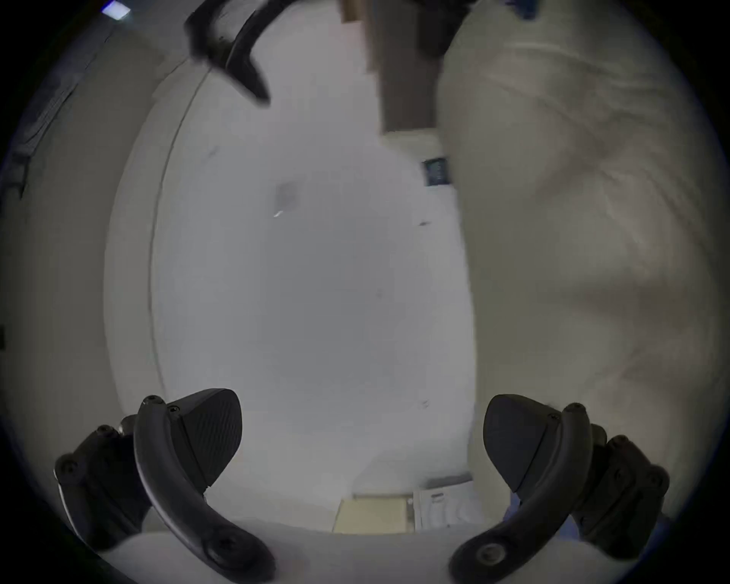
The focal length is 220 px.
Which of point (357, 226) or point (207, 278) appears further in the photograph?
point (207, 278)

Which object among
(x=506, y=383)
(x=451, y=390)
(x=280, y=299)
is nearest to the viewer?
(x=506, y=383)

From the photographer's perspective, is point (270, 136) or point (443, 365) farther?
point (270, 136)

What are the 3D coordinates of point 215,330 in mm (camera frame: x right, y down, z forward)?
(-1074, 270, 1292)

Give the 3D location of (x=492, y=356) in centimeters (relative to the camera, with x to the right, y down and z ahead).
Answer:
(55.0, 27.6, 80.2)

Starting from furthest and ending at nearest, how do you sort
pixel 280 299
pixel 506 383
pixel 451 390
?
pixel 280 299 → pixel 451 390 → pixel 506 383

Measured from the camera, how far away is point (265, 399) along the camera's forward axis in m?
1.226

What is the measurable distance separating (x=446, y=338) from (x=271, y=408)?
118.7 centimetres

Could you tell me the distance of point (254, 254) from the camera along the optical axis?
123.6cm

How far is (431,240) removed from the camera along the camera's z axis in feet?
3.533

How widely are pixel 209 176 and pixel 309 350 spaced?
1.645 meters

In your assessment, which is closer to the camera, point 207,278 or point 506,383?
point 506,383

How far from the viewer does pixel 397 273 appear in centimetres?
110.6

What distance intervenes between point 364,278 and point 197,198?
161.0 centimetres

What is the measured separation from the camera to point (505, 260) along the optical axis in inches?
24.25

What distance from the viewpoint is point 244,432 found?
1253 mm

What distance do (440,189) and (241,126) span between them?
68.16 inches

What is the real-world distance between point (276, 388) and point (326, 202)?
117.9 centimetres

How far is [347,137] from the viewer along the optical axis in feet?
3.754

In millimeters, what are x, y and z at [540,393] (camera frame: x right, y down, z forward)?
(485, 279, 426)

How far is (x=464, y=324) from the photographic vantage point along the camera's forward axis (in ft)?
3.424

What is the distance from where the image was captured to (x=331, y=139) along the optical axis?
45.72 inches

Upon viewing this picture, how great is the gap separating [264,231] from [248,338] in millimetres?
691
